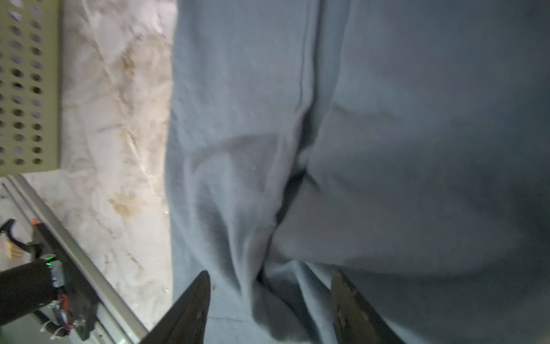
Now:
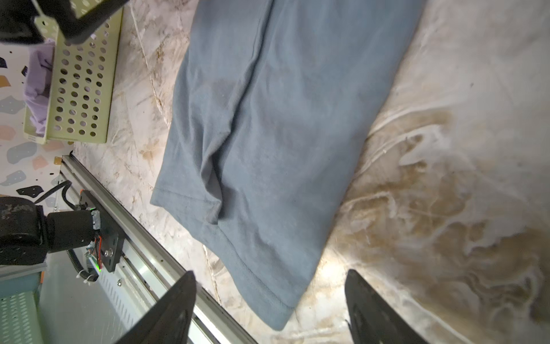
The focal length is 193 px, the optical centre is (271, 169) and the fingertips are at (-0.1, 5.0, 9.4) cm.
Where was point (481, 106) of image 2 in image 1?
out of view
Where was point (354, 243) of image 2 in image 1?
out of view
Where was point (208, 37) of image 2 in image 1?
[206, 75]
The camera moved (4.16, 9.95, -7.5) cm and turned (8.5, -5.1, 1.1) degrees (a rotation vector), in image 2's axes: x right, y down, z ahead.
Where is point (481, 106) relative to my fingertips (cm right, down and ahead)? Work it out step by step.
Match in image 1: out of view, so can't triangulate
Depth ≈ 11.2 cm
Right of the camera ≈ 12.2 cm
Down from the camera ≈ -3.5 cm
Offset = (right, down, depth) − fingertips = (12.2, -3.5, 11.2) − (-0.1, 5.0, 9.4) = (12.3, -8.5, 1.8) cm
Is that point where the fingertips would close? no
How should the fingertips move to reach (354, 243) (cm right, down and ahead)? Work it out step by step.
Match in image 1: out of view, so can't triangulate
Depth ≈ 14.2 cm
Right of the camera ≈ 6.1 cm
Down from the camera ≈ 5.1 cm
Offset = (right, down, depth) − fingertips = (6.1, 5.1, 14.2) − (-0.1, 5.0, 9.4) = (6.2, 0.1, 4.8) cm
Is that point where the fingertips would close? no
